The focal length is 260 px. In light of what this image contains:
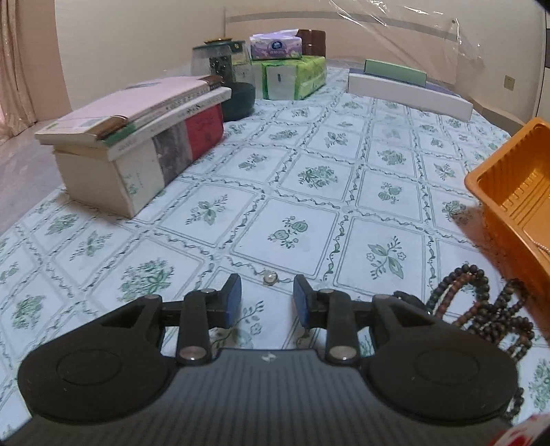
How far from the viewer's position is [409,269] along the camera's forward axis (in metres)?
0.183

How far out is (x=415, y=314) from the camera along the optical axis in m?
0.074

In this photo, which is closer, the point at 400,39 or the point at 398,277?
the point at 398,277

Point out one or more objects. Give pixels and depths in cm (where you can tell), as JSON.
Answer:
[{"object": "beads", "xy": [481, 309]}, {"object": "small pearl", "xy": [270, 277], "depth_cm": 18.6}]

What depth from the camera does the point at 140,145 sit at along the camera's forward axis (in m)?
0.240

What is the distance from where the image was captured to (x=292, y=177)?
0.958 feet

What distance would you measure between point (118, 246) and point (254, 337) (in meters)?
0.156

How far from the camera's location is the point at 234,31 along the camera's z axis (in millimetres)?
1469

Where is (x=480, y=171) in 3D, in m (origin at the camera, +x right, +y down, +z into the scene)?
(0.222, -0.049, 0.198)

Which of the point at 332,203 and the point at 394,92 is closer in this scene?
the point at 332,203

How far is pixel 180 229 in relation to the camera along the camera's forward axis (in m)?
0.232

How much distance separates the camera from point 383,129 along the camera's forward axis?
0.408 metres

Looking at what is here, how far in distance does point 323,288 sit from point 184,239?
127 millimetres

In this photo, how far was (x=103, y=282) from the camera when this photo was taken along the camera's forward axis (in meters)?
0.181

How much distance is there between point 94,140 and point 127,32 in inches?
46.82

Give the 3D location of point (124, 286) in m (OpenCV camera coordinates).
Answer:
(-0.116, 0.056, 0.179)

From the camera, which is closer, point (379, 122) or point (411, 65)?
point (379, 122)

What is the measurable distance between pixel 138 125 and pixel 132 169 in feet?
0.154
